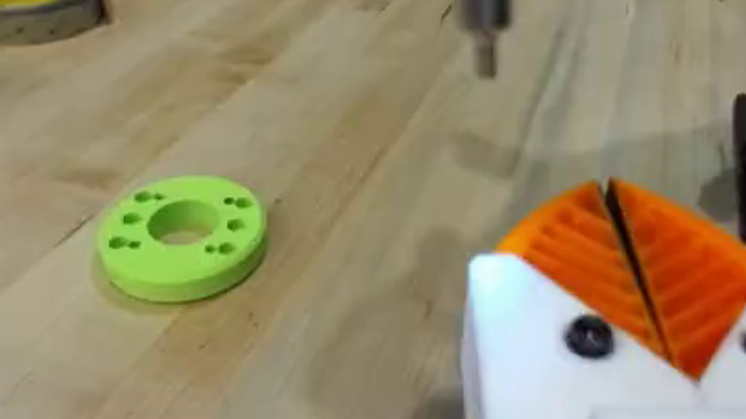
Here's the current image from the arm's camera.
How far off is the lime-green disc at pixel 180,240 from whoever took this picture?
39 centimetres
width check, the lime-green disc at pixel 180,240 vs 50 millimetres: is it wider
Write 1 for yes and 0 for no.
1
